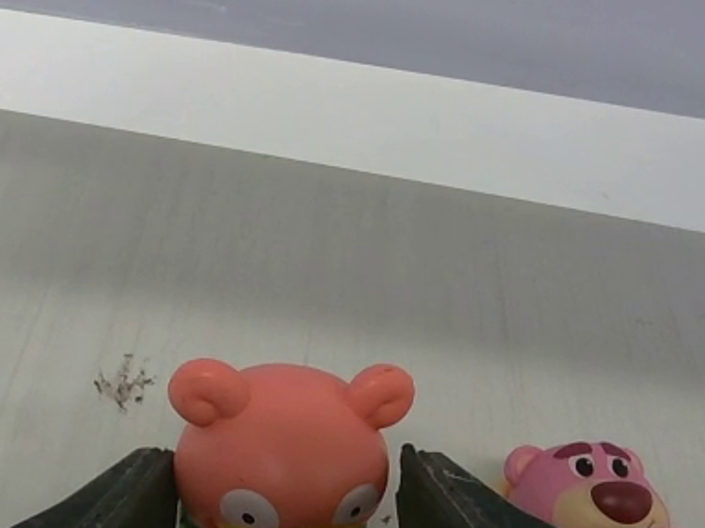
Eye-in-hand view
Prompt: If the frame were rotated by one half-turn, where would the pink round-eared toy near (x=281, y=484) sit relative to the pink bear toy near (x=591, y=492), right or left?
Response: right

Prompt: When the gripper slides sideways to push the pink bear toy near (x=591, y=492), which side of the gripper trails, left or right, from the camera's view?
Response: left

